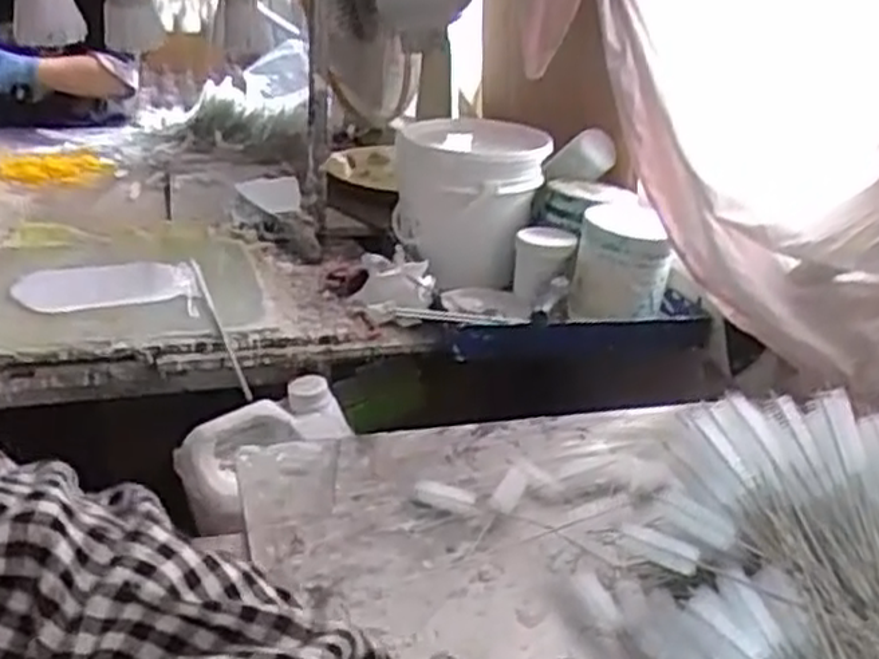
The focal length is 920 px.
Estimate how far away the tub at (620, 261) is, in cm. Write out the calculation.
Edge pixels: (620, 201), (620, 320)
Physical size ~ 14.2 cm
Size in pixels = 320 - 201 = 119 px
Depth = focal length * physical size / size in pixels = 920 * 14.2 / 119 = 109.8 cm
